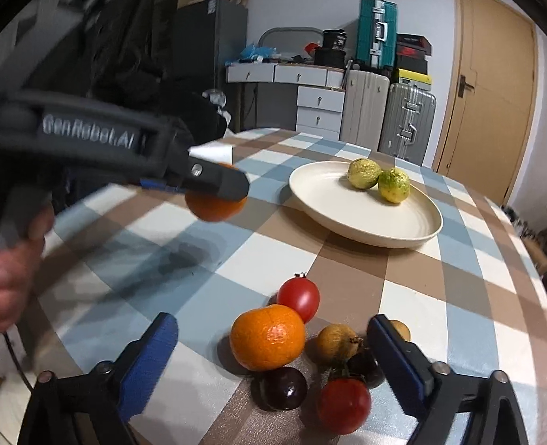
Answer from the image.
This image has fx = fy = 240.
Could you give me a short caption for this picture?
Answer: A gripper hovers over a small cluster of colorful fruit on a checked tabletop, with a white bowl behind.
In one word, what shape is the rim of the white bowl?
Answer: Round
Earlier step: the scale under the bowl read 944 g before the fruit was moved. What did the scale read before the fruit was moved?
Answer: 944 g
distance from camera to the spot at <213, 209> (millimeters)? No need to be exact. Use a full sentence.
Answer: The range from the camera to the spot at <213, 209> is 157 millimetres.
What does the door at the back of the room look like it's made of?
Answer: Wood
How far does the spot at pixel <126, 241> lie from the point of view of this shot (millimeters)? No need to be exact. Use a full sentence.
Answer: The camera sees the spot at pixel <126, 241> at a depth of 227 millimetres.
